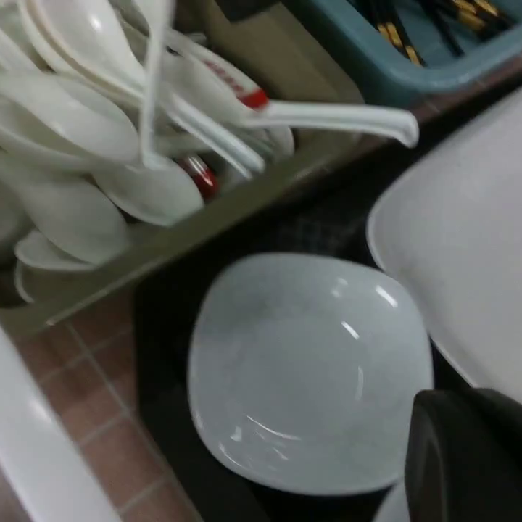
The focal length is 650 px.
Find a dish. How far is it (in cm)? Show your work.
Position in the image: (310, 363)
Opposite edges: (278, 489), (339, 259)
Size in the image = √((339 − 278)² + (489 − 259)²) = 238 px
Physical size ≈ 12.6 cm
Depth = focal length × physical size ÷ size in the image = 650 × 12.6 ÷ 238 = 34.4 cm
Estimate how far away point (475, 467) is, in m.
0.09
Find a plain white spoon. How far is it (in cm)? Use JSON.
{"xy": [72, 212], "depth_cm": 32.6}
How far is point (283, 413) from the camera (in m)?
0.35
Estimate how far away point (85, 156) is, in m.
0.32
